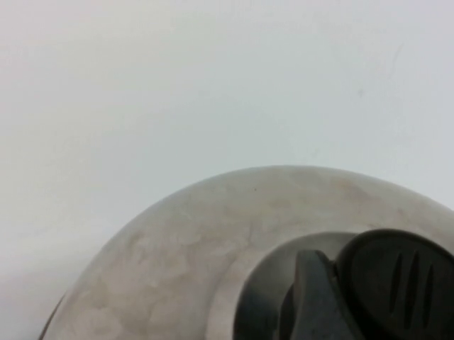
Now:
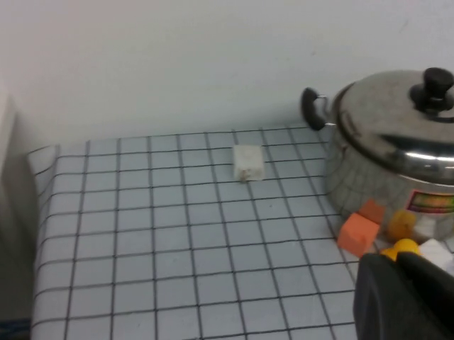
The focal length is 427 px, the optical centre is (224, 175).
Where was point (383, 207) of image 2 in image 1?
out of view
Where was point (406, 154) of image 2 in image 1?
out of view
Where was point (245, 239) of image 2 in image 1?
out of view
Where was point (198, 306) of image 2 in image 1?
out of view
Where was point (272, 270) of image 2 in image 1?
out of view
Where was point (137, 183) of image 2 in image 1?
out of view
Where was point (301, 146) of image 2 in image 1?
out of view
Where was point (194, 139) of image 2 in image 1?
out of view
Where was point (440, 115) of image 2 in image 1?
out of view
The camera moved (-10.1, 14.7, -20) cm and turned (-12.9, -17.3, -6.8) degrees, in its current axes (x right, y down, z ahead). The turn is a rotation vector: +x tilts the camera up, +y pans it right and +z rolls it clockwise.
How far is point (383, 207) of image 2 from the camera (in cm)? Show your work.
Same point in image 1: out of view, so can't triangulate
Depth by eye: about 53.2 cm
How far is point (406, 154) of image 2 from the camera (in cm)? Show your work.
Same point in image 1: out of view, so can't triangulate
Depth by eye: about 48.4 cm
